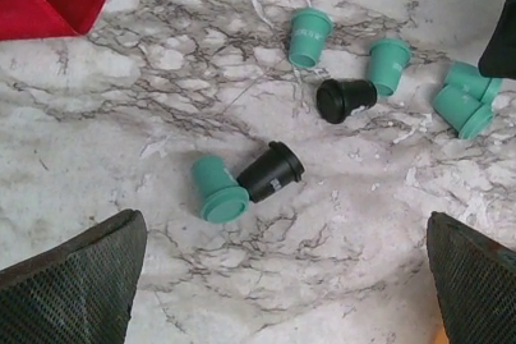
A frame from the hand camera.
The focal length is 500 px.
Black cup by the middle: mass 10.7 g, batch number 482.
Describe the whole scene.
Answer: Several small teal and black cup-shaped objects are scattered on a white marble-patterned surface with grey-brown veins. Two dark, textured gripper fingers reach in from the lower left and right. Part of something red shows in the top left corner, and a bit of something orange shows near the bottom right.
Give the along-axis distance from the fingertip plane to the teal capsule at x=219, y=188. Use centimetres. Return JSON.
Answer: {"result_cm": 12.0}
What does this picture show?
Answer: Small teal and black cup-shaped objects lie on a marble-patterned surface, seen from a gripper's camera.
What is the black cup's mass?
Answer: The black cup's mass is 10.7 g.
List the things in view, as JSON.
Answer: ["teal cup-shaped objects", "black cup-shaped objects", "marble-patterned surface", "red object", "orange object", "dark object at the right edge", "gripper fingers"]
